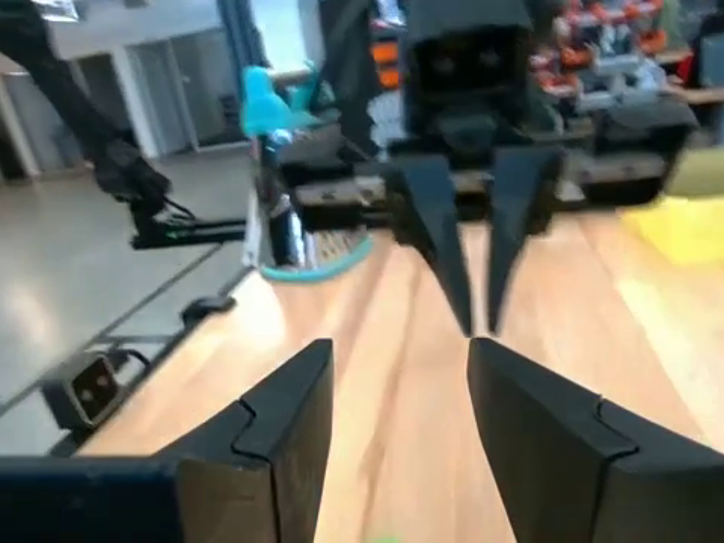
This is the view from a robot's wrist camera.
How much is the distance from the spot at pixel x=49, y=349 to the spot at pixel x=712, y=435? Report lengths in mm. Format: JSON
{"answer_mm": 2960}
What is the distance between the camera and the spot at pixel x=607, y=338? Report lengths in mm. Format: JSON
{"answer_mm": 390}
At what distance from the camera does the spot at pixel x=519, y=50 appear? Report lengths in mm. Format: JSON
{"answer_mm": 202}
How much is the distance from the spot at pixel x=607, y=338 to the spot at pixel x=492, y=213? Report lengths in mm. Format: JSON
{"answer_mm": 239}
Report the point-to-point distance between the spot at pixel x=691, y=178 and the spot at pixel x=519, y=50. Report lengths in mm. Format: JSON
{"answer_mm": 535}
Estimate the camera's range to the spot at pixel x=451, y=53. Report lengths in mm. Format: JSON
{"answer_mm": 205}
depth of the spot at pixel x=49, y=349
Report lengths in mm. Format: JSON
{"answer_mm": 2549}
